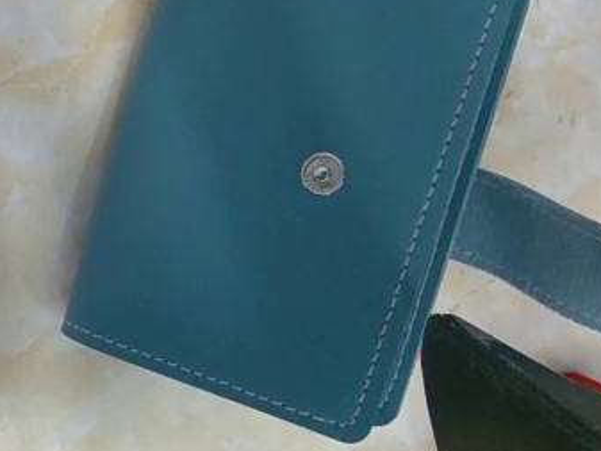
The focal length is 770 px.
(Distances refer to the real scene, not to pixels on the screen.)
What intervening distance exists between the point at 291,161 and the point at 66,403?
0.269 ft

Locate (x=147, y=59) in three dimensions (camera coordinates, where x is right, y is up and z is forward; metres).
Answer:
(-0.035, 0.037, 0.170)

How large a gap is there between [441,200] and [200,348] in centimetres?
5.9

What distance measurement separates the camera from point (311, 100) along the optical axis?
16.4 cm

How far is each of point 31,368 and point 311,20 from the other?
0.338ft

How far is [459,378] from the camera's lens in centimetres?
13.3

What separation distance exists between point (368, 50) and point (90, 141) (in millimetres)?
66

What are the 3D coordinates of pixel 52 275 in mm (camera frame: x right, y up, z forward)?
(-59, -12, 177)

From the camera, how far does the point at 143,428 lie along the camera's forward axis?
194 mm

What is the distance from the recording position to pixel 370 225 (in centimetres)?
16.2

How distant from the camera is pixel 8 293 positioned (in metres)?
0.173

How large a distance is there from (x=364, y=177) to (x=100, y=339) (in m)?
0.067

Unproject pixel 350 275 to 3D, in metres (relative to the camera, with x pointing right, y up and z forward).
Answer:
(0.010, -0.010, 0.162)

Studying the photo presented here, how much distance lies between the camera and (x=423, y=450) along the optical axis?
23.8cm

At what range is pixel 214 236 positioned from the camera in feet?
0.542

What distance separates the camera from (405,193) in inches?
6.36

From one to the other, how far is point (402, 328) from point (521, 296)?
9.7 centimetres

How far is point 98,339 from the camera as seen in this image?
167 millimetres
